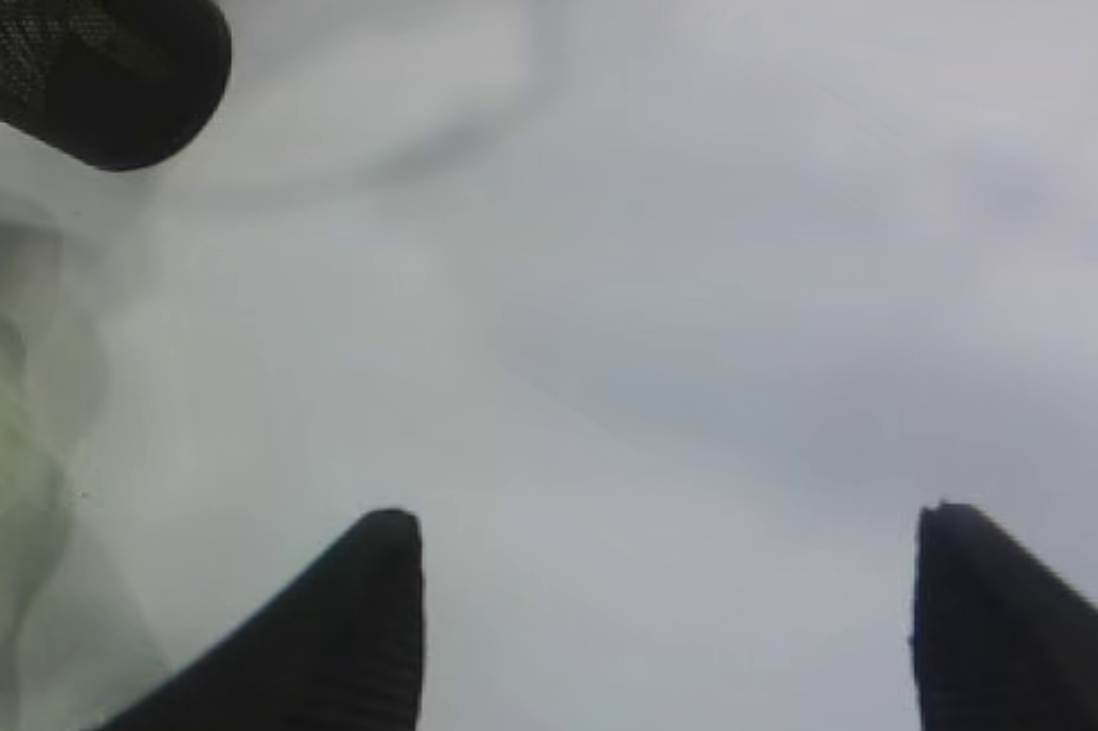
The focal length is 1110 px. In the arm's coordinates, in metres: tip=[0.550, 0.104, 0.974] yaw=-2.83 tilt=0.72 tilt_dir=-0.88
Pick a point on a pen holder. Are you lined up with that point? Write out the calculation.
Pen holder: pixel (66, 26)
Spot straight below the gripper: (884, 610)
Offset right in the picture ≈ -0.248 m
Offset up in the picture ≈ 0.185 m
Picture right, in the arm's axes = (cos(yaw), sin(yaw)) = (cos(-2.83), sin(-2.83)) = (-0.952, -0.307)
Picture up, in the arm's axes = (-sin(yaw), cos(yaw)) = (0.307, -0.952)
Move = offset right * picture right + offset up * picture up = -0.248 * (-0.952, -0.307) + 0.185 * (0.307, -0.952) = (0.293, -0.100) m
Target = tip + move = (0.550, 0.104) + (0.293, -0.100) = (0.843, 0.004) m
Length of the move = sqrt(0.293^2 + (-0.100)^2) = 0.310 m
Lined up (within 0.02 m)? 0.310 >= 0.02, so no
